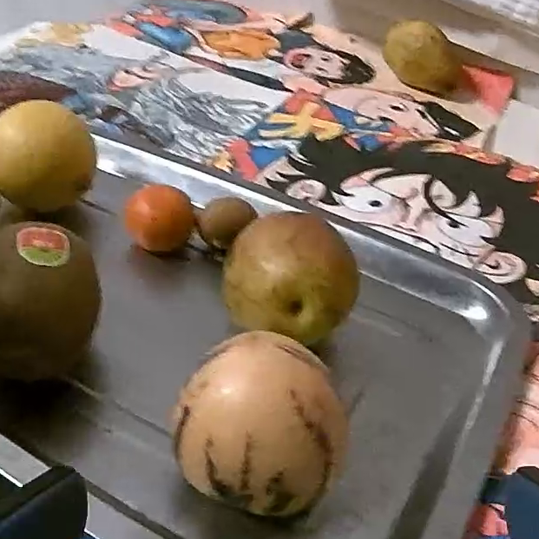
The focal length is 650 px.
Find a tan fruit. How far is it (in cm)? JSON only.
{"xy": [256, 417], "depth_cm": 17.3}
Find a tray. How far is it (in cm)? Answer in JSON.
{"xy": [425, 358], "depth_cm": 26.8}
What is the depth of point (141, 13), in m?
0.555
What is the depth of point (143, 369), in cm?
24.3
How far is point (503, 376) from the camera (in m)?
0.244
